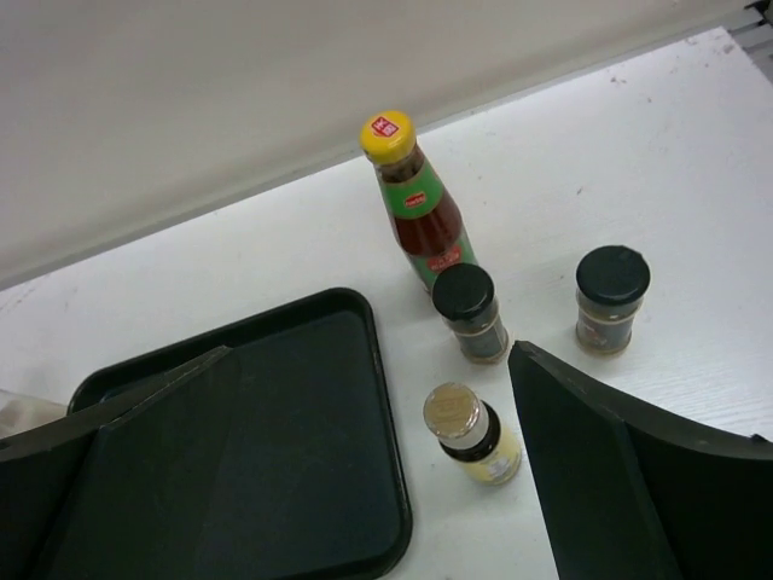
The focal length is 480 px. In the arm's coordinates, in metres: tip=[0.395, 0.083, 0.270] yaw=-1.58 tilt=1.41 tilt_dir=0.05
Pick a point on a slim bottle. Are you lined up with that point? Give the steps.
Slim bottle: pixel (471, 431)
Where the gripper would land if lowered vertically: (447, 431)
Error right in the picture ≈ 0.010 m
Error up in the picture ≈ 0.000 m
Picture right, in the arm's axes = (cos(yaw), sin(yaw)) = (cos(-1.58), sin(-1.58)) = (-0.009, -1.000)
Picture up, in the arm's axes = (-sin(yaw), cos(yaw)) = (1.000, -0.009)
Move = error right × picture right + error up × picture up = 0.010 × (-0.009, -1.000) + 0.000 × (1.000, -0.009) = (0.000, -0.010) m
Goal = tip + move = (0.395, 0.083) + (0.000, -0.010) = (0.395, 0.073) m
Distance to move = √(0.000² + (-0.010)²) = 0.010 m
Lined up (within 0.02 m)? 0.010 < 0.02, so yes
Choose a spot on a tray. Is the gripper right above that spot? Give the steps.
Tray: pixel (388, 485)
Where the gripper would land if lowered vertically: (447, 431)
Error right in the picture ≈ -0.084 m
Error up in the picture ≈ 0.000 m
Picture right, in the arm's axes = (cos(yaw), sin(yaw)) = (cos(-1.58), sin(-1.58)) = (-0.009, -1.000)
Picture up, in the arm's axes = (-sin(yaw), cos(yaw)) = (1.000, -0.009)
Move = error right × picture right + error up × picture up = -0.084 × (-0.009, -1.000) + 0.000 × (1.000, -0.009) = (0.001, 0.084) m
Goal = tip + move = (0.395, 0.083) + (0.001, 0.084) = (0.396, 0.167) m
Distance to move = √(0.001² + 0.084²) = 0.084 m
Lined up (within 0.02 m)? 0.084 ≥ 0.02, so no
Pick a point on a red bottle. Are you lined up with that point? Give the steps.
Red bottle: pixel (410, 199)
Where the gripper would land if lowered vertically: (447, 431)
Error right in the picture ≈ -0.014 m
Error up in the picture ≈ 0.150 m
Picture right, in the arm's axes = (cos(yaw), sin(yaw)) = (cos(-1.58), sin(-1.58)) = (-0.009, -1.000)
Picture up, in the arm's axes = (-sin(yaw), cos(yaw)) = (1.000, -0.009)
Move = error right × picture right + error up × picture up = -0.014 × (-0.009, -1.000) + 0.150 × (1.000, -0.009) = (0.150, 0.013) m
Goal = tip + move = (0.395, 0.083) + (0.150, 0.013) = (0.545, 0.096) m
Distance to move = √(0.150² + 0.013²) = 0.151 m
Lined up (within 0.02 m)? 0.151 ≥ 0.02, so no
